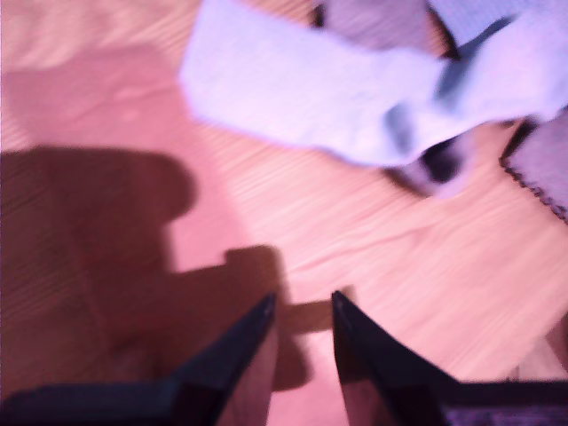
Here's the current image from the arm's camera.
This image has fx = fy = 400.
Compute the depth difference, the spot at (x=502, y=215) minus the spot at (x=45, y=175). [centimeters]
Around 9.9cm deeper.

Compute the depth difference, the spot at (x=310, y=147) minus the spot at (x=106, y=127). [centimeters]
Around 3.2cm deeper.

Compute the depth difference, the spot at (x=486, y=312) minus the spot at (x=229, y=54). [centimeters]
Around 3.6cm deeper.

